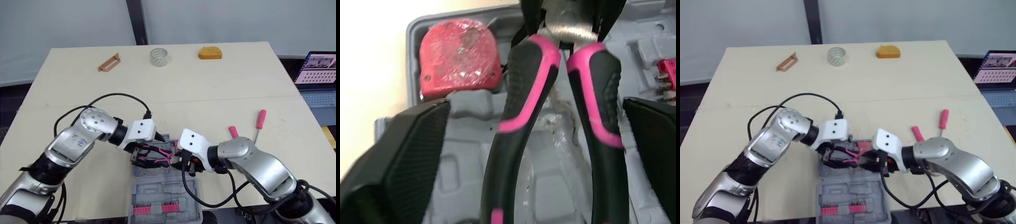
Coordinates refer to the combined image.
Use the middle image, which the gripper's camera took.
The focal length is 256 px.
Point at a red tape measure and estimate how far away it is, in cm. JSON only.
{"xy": [460, 59], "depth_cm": 19.1}
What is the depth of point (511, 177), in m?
0.09
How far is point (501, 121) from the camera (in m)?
0.10
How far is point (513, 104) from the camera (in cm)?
10.0
